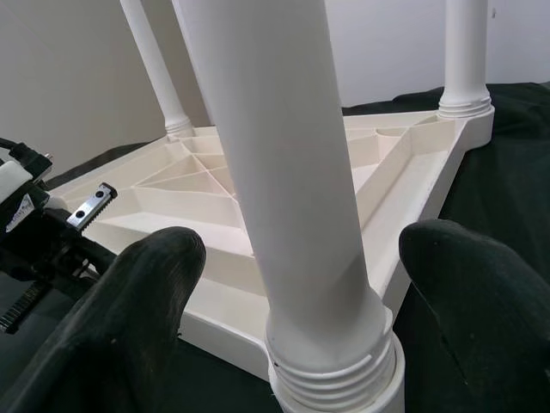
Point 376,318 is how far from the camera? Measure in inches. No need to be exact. ~4 inches
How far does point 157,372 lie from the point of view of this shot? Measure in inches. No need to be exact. ~3 inches
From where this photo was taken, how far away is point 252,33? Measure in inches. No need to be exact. ~3 inches
